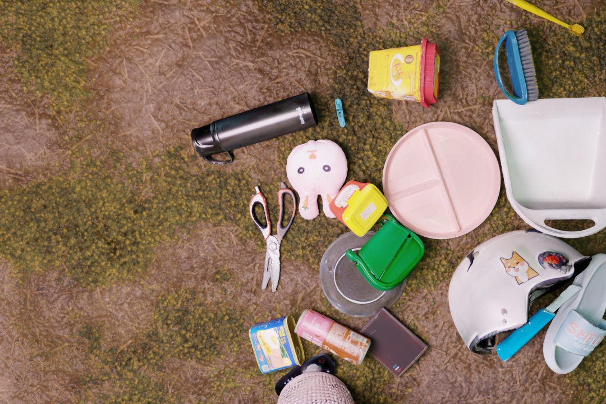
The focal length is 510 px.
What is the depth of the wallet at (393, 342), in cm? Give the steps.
Edge pixels: (367, 322), (413, 363)
Real span parallel to the image plane ≈ 12.4 cm
Apparent span = √((413 - 367)² + (363 - 322)²) = 62 px
Distance from the camera = focal length × real span / apparent span = 510 × 12.4 / 62 = 102.0 cm
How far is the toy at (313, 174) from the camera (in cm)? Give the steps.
Edge pixels: (311, 140), (311, 219)
Real span parallel to the image plane ≈ 15.7 cm
Apparent span = 219 - 140 = 79 px
Distance from the camera = focal length × real span / apparent span = 510 × 15.7 / 79 = 101.4 cm
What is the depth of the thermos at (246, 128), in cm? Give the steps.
Edge pixels: (197, 152), (314, 108)
Real span parallel to the image plane ≈ 25.0 cm
Apparent span = √((314 - 197)² + (152 - 108)²) = 125 px
Distance from the camera = focal length × real span / apparent span = 510 × 25.0 / 125 = 102.0 cm
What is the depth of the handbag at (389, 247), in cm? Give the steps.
Edge pixels: (365, 280), (414, 232)
Real span parallel to the image plane ≈ 13.1 cm
Apparent span = √((414 - 365)² + (280 - 232)²) = 69 px
Distance from the camera = focal length × real span / apparent span = 510 × 13.1 / 69 = 96.8 cm
